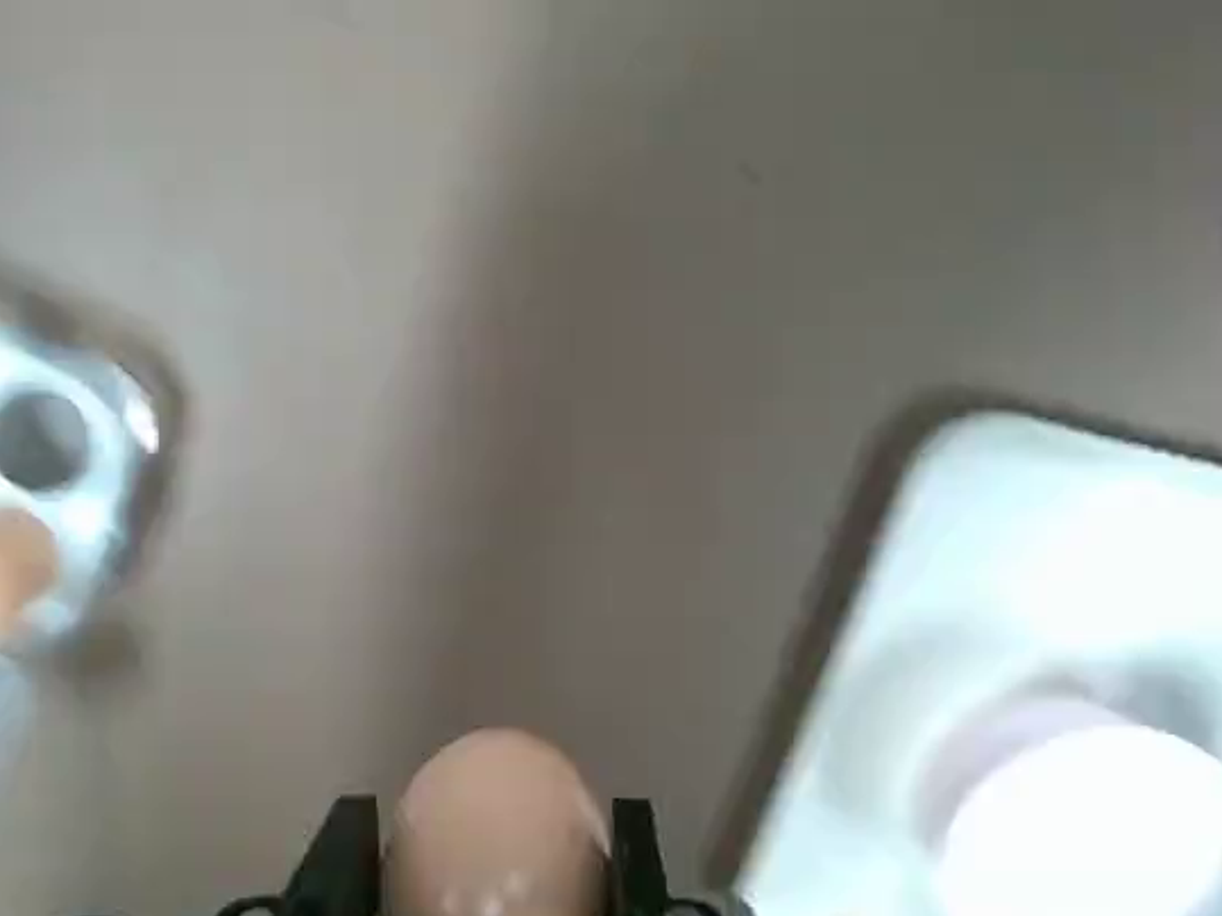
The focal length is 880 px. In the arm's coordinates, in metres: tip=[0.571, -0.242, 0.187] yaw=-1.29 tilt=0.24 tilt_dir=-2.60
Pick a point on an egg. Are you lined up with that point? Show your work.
Egg: pixel (493, 887)
Where the gripper would land: (497, 841)
Gap right in the image ≈ 0.000 m
Gap up in the image ≈ 0.005 m (measured in the arm's xy plane; from this camera angle, the point appears below the landing spot)
Image right, in the arm's axes = (cos(yaw), sin(yaw)) = (cos(-1.29), sin(-1.29)) = (0.277, -0.961)
Image up, in the arm's axes = (-sin(yaw), cos(yaw)) = (0.961, 0.277)
Move = gap right × image right + gap up × image up = 0.000 × (0.277, -0.961) + 0.005 × (0.961, 0.277) = (0.005, 0.001) m
Goal = tip + move = (0.571, -0.242) + (0.005, 0.001) = (0.576, -0.241) m
Distance to move = √(0.005² + 0.001²) = 0.005 m
Lined up (within 0.02 m)? 0.005 < 0.02, so yes
